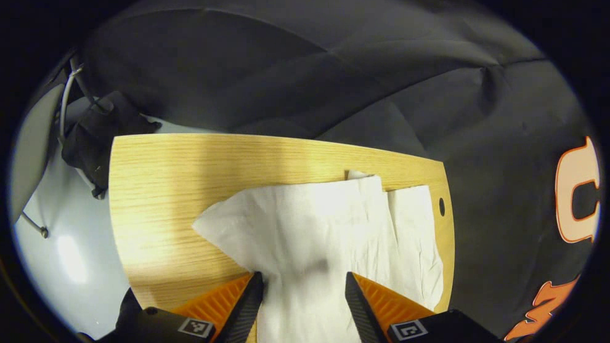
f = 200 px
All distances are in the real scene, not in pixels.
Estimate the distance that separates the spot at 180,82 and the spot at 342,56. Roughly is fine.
Somewhere around 50 cm.

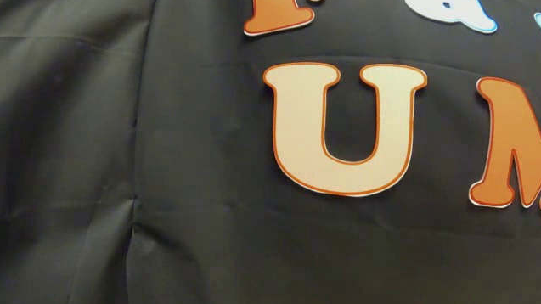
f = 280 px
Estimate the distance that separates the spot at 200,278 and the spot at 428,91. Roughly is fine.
Somewhere around 73 cm.

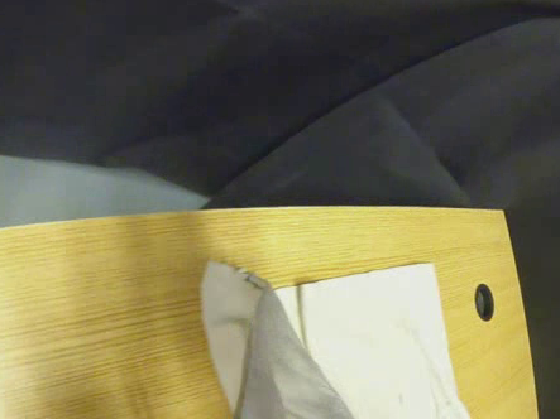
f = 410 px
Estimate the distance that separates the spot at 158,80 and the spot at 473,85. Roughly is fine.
Somewhere around 49 cm.

